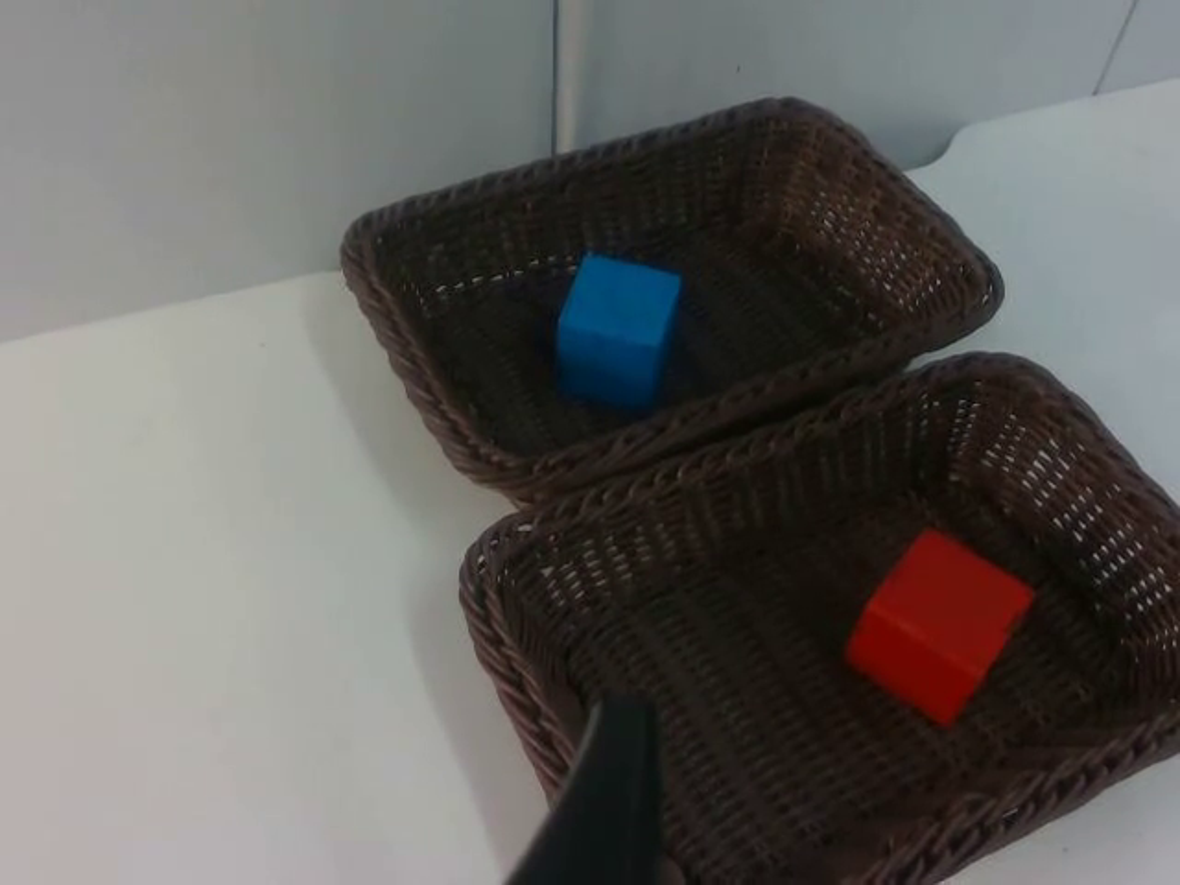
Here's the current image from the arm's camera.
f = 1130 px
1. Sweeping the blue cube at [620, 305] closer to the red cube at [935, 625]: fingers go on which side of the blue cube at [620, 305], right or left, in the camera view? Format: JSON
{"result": "left"}
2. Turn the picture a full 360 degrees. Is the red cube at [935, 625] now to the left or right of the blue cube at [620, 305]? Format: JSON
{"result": "right"}
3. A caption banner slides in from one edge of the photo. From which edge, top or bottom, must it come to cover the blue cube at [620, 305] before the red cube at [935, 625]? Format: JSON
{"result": "top"}
